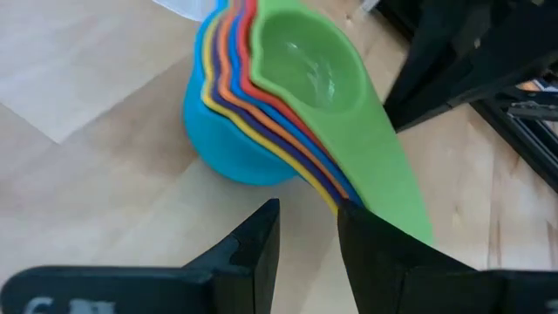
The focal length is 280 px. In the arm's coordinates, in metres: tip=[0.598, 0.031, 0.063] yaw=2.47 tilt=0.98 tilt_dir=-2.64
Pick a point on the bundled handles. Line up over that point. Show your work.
Bundled handles: pixel (336, 188)
Where the gripper would land: (251, 238)
Error right in the image ≈ 0.010 m
Error up in the image ≈ 0.009 m
Image right, in the arm's axes = (cos(yaw), sin(yaw)) = (cos(2.47), sin(2.47)) = (-0.783, 0.622)
Image up, in the arm's axes = (-sin(yaw), cos(yaw)) = (-0.622, -0.783)
Move = error right × image right + error up × image up = 0.010 × (-0.783, 0.622) + 0.009 × (-0.622, -0.783) = (-0.013, -0.001) m
Target = tip + move = (0.598, 0.031) + (-0.013, -0.001) = (0.585, 0.030) m
Distance to move = √((-0.013)² + (-0.001)²) = 0.013 m
Lined up before the move (within 0.02 m)? 0.013 < 0.02, so yes
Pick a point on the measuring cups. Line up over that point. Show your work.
Measuring cups: pixel (261, 131)
Where the gripper would land: (251, 238)
Error right in the image ≈ -0.025 m (as if seen from straight overhead; perspective puts the point's pixel right of the landing spot)
Error up in the image ≈ 0.024 m
Image right, in the arm's axes = (cos(yaw), sin(yaw)) = (cos(2.47), sin(2.47)) = (-0.783, 0.622)
Image up, in the arm's axes = (-sin(yaw), cos(yaw)) = (-0.622, -0.783)
Move = error right × image right + error up × image up = -0.025 × (-0.783, 0.622) + 0.024 × (-0.622, -0.783) = (0.005, -0.034) m
Target = tip + move = (0.598, 0.031) + (0.005, -0.034) = (0.603, -0.003) m
Distance to move = √(0.005² + (-0.034)²) = 0.034 m
Lined up before the move (within 0.02 m)? 0.034 ≥ 0.02, so no
